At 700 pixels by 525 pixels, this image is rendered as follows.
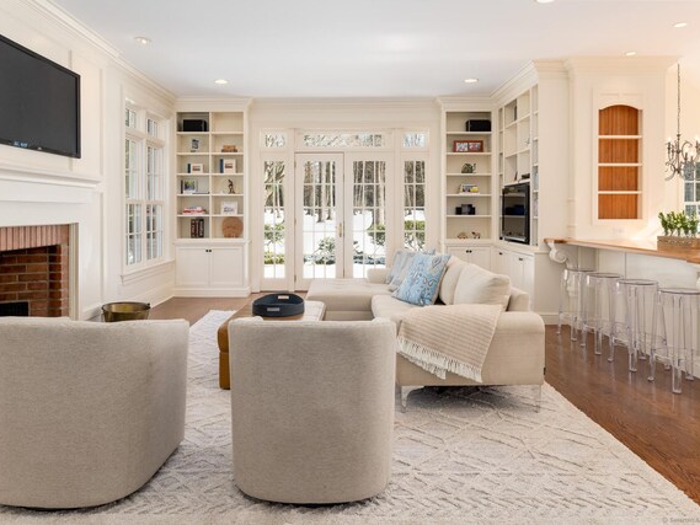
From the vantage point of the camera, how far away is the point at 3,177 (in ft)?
12.6

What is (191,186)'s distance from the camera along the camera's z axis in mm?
8383

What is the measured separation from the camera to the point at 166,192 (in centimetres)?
795

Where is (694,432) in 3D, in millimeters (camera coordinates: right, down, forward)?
(1799, 887, 3082)

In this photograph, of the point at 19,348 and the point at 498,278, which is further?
the point at 498,278

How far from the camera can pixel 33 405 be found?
6.77 feet

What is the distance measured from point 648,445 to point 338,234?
6.14 metres

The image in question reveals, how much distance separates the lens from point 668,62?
6053mm

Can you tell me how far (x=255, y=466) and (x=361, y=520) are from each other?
1.42ft

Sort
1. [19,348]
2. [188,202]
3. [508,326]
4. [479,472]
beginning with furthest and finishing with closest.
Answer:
[188,202] → [508,326] → [479,472] → [19,348]

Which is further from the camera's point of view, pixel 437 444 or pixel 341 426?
pixel 437 444

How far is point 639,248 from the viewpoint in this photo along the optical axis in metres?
4.47

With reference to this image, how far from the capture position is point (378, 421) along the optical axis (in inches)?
85.7

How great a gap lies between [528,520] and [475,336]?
4.09 ft

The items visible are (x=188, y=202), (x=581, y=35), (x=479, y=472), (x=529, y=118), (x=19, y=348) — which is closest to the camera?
(x=19, y=348)

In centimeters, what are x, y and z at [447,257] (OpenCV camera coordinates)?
(82, -4, 493)

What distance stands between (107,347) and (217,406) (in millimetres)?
1443

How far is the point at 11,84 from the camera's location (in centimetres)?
411

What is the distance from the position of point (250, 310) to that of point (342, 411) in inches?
108

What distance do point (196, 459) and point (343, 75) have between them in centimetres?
525

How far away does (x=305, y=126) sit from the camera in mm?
8453

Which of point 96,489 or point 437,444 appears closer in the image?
point 96,489

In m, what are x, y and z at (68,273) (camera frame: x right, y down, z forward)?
(-2.48, 0.10, 5.11)
